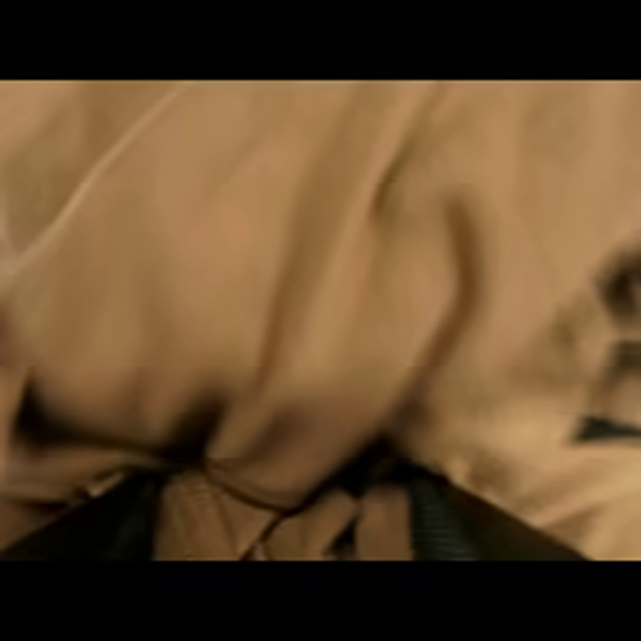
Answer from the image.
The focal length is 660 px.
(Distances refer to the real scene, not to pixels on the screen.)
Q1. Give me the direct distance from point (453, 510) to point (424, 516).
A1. About 0.014 m.

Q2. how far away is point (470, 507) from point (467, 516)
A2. Straight line: 0.004 m.

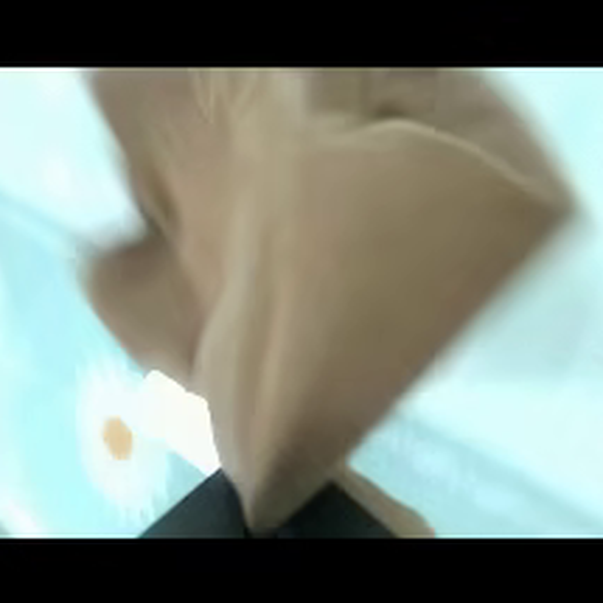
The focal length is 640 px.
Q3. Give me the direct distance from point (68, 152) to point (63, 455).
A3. About 0.258 m.

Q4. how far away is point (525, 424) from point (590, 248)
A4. Straight line: 0.080 m.

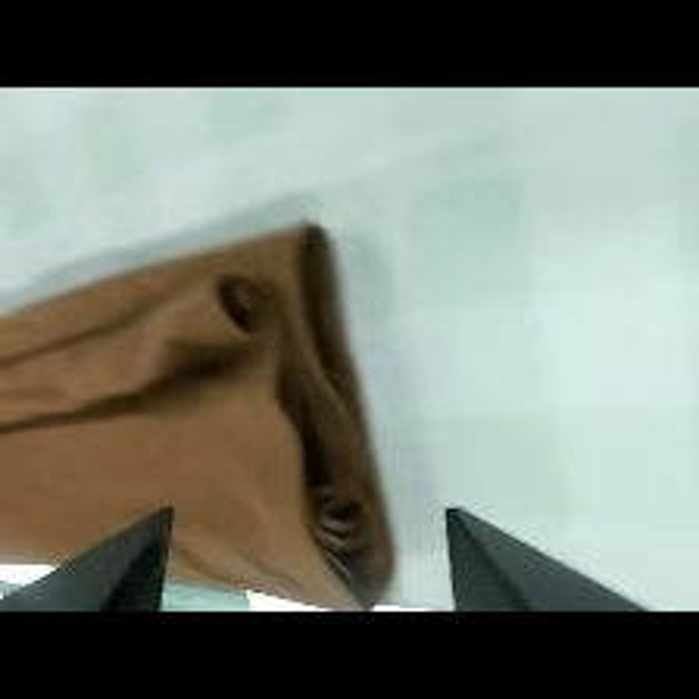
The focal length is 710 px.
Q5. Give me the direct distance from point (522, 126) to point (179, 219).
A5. About 0.157 m.

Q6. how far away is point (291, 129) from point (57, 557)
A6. Straight line: 0.264 m.

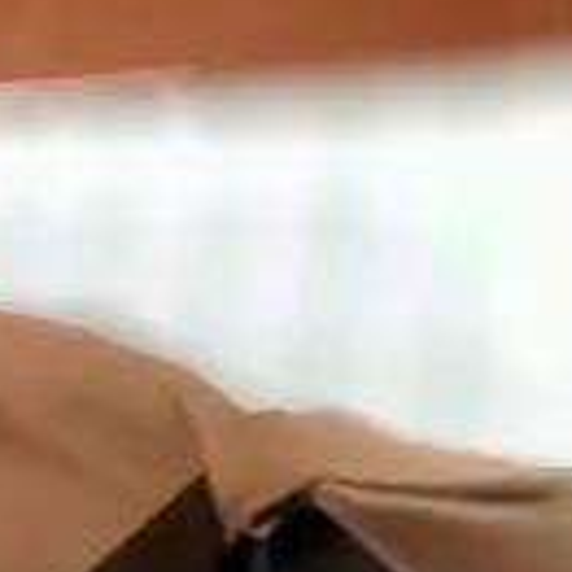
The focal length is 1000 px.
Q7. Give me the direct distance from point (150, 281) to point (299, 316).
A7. About 0.097 m.

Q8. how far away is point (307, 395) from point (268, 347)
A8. Straight line: 0.039 m.

